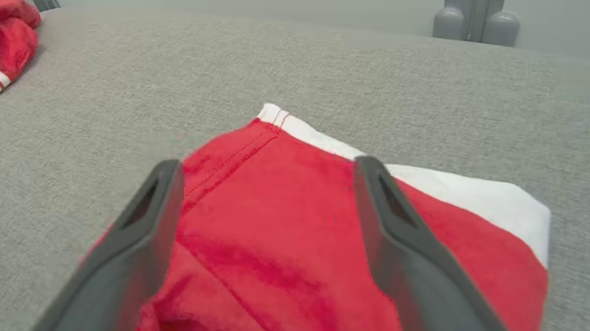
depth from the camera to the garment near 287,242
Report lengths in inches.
7.0
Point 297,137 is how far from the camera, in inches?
9.0
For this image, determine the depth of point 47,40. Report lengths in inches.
17.4
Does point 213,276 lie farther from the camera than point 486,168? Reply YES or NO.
NO
